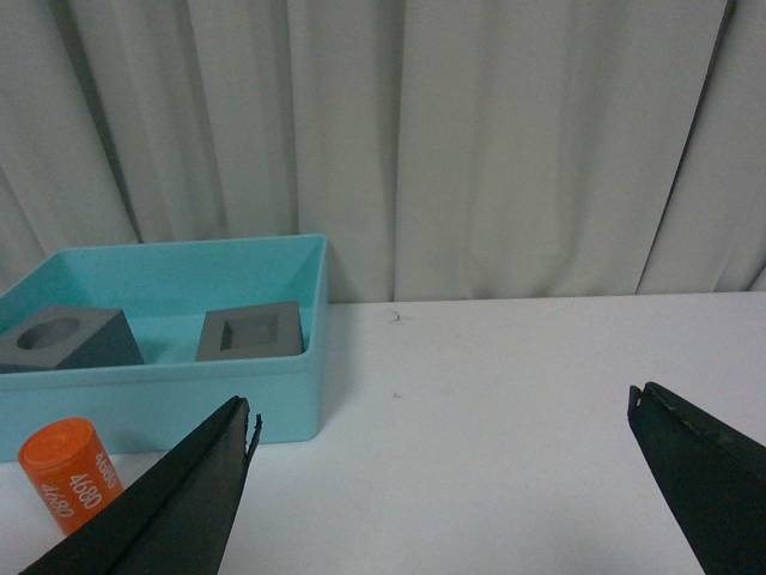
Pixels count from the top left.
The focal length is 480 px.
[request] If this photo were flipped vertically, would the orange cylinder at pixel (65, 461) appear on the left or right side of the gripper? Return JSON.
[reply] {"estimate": "left"}
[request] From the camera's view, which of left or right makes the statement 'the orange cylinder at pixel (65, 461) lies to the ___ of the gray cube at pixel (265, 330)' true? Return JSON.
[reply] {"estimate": "left"}
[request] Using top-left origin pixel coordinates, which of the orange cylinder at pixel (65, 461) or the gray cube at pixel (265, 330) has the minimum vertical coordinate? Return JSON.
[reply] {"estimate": "the gray cube"}
